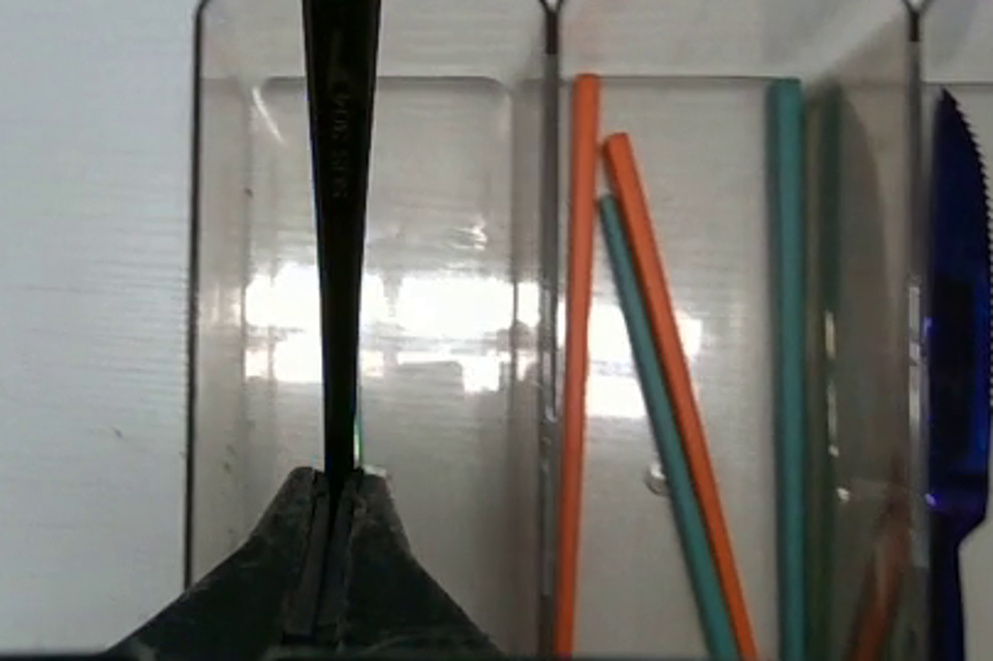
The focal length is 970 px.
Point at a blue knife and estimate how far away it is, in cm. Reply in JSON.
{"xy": [957, 401], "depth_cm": 25.8}
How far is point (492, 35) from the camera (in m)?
0.238
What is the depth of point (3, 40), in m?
0.274
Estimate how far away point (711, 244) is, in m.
0.266
